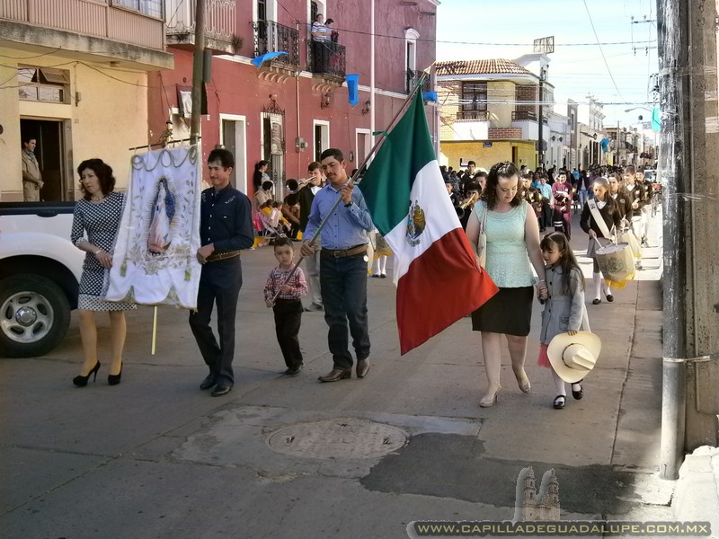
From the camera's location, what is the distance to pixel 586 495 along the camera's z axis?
478 cm

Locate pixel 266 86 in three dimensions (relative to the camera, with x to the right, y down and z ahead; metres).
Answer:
(-2.55, -5.01, 24.08)

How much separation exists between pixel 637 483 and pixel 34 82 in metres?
14.3

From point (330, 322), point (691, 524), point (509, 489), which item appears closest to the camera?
point (691, 524)

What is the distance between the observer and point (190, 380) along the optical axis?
748 centimetres

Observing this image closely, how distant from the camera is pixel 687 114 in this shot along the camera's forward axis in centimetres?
491

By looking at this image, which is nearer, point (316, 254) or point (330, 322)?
point (330, 322)

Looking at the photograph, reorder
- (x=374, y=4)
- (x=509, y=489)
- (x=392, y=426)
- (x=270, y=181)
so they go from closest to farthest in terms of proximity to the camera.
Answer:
(x=509, y=489) → (x=392, y=426) → (x=270, y=181) → (x=374, y=4)

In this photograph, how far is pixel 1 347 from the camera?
8.20 metres

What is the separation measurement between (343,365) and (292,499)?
2.72 m

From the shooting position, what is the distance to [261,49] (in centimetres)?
2356

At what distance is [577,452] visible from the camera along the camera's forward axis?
18.1 ft

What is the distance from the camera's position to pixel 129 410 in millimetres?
6512

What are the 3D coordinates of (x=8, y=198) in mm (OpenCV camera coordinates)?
(-6259, -1258, 15680)

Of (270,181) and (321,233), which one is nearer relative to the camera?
(321,233)

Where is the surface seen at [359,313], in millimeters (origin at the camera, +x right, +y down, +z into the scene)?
(-4, 365, 7367)

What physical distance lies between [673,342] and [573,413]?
154 centimetres

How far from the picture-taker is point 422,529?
4.34 metres

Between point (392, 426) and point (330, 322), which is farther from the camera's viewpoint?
point (330, 322)

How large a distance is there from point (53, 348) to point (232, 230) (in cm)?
264

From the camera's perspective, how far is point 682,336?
498cm

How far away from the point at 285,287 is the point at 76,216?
1808 millimetres

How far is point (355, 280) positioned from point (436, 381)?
1087 millimetres
